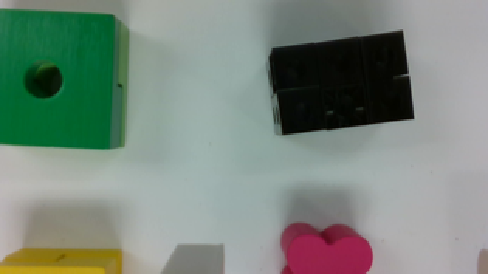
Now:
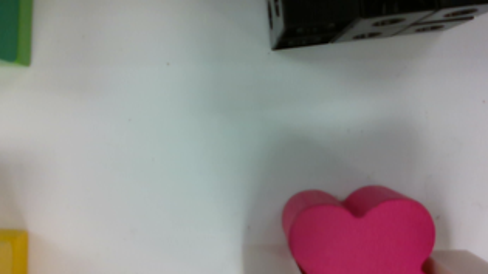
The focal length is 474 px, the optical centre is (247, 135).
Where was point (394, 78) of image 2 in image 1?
[353, 152]
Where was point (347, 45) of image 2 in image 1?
[323, 131]
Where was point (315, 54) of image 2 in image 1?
[302, 137]
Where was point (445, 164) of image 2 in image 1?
[386, 207]
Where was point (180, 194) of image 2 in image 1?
[217, 226]
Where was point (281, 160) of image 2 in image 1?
[281, 204]
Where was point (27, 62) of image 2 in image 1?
[123, 144]
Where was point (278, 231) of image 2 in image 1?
[280, 250]
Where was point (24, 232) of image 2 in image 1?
[120, 251]
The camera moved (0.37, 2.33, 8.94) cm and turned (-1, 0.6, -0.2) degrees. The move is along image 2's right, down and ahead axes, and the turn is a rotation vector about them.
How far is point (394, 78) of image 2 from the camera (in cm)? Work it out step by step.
Match in image 1: (353, 152)
Lens distortion: small
Without the rotation = (353, 152) rotated by (1, -0.6, 0.2) degrees = (348, 144)
Shift in y = 144 − 78 = 66 px
Pixels from centre = 144 − 135 = 9 px
Depth = (focal length × move down − pixels from centre × move ahead) / shift = (474 × 2.33 − 9 × 8.94) / 66 = (1104.42 − 80.46) / 66 = 1023.96 / 66 = 15.5 cm
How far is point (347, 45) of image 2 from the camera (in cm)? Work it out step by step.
Match in image 1: (323, 131)
Lens distortion: small
Without the rotation = (323, 131) rotated by (1, -0.6, 0.2) degrees = (318, 123)
Shift in y = 123 − 45 = 78 px
Pixels from centre = 123 − 135 = -12 px
Depth = (focal length × move down − pixels from centre × move ahead) / shift = (474 × 2.33 − (-12) × 8.94) / 78 = (1104.42 − (-107.28)) / 78 = 1211.7 / 78 = 15.5 cm
